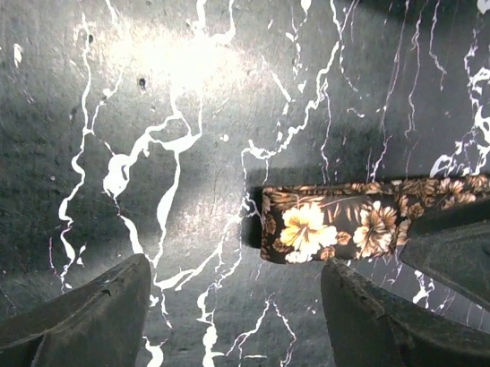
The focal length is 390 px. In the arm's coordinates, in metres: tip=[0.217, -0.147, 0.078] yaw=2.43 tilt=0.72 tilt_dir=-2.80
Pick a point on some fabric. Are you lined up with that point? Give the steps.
Fabric: at (346, 221)
Where the gripper would land, going straight down: (186, 222)
Gap right in the image ≈ 0.077 m
Gap up in the image ≈ 0.001 m
Image right, in the arm's axes = (cos(yaw), sin(yaw)) = (cos(2.43), sin(2.43)) = (-0.757, 0.653)
Image up, in the arm's axes = (-sin(yaw), cos(yaw)) = (-0.653, -0.757)
Move = gap right × image right + gap up × image up = 0.077 × (-0.757, 0.653) + 0.001 × (-0.653, -0.757) = (-0.059, 0.050) m
Goal = tip + move = (0.217, -0.147) + (-0.059, 0.050) = (0.158, -0.097) m
Length of the move = √((-0.059)² + 0.050²) = 0.077 m
Lined up (within 0.02 m)? 0.077 ≥ 0.02, so no
